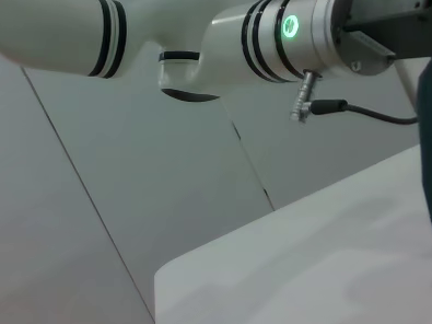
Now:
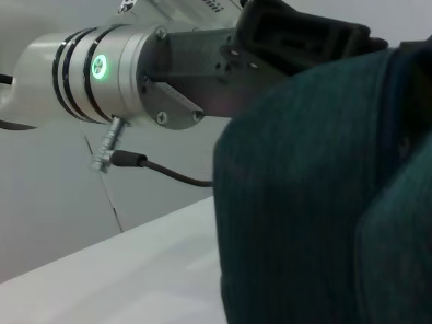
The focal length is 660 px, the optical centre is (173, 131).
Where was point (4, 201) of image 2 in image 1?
[161, 187]
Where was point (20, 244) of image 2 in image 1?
[178, 226]
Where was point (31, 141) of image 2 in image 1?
[180, 128]
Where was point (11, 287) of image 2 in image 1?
[192, 256]
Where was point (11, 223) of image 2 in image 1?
[168, 207]
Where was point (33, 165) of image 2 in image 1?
[184, 151]
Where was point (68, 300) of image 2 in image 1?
[250, 264]
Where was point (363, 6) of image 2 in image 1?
out of view
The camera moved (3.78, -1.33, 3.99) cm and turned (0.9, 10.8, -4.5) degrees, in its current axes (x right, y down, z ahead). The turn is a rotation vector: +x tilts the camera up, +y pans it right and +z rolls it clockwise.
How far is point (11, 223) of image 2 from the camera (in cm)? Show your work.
Match in image 1: (168, 207)
Lens distortion: small
With the camera's turn undone = (168, 207) rotated by (-0.9, -10.8, 4.5) degrees = (35, 214)
Disparity in x = 35 − 11 = 24 px
Pixels from centre = 35 − 173 = -138 px
Depth = (focal length × move right − pixels from centre × move ahead) / disparity = (660 × 3.78 − (-138) × 3.99) / 24 = (2494.8 − (-550.62)) / 24 = 3045.42 / 24 = 126.9 cm
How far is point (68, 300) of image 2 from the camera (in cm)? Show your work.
Match in image 1: (250, 264)
Lens distortion: small
With the camera's turn undone = (250, 264) rotated by (-0.9, -10.8, 4.5) degrees = (114, 275)
Disparity in x = 114 − 68 = 46 px
Pixels from centre = 114 − 173 = -59 px
Depth = (focal length × move right − pixels from centre × move ahead) / disparity = (660 × 3.78 − (-59) × 3.99) / 46 = (2494.8 − (-235.41)) / 46 = 2730.21 / 46 = 59.4 cm
